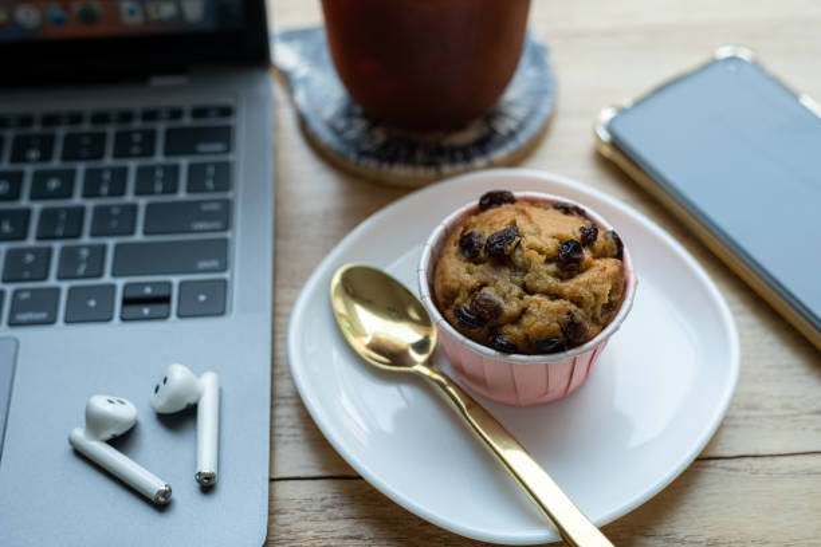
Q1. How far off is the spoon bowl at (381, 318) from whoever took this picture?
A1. 0.405 m

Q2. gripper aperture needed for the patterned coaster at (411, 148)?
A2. 0.094 m

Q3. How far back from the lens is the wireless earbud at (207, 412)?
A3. 0.379 m

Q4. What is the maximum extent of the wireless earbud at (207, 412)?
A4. 0.038 m

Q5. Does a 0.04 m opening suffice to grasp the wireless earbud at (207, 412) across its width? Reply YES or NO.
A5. YES

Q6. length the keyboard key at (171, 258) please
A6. 0.039 m

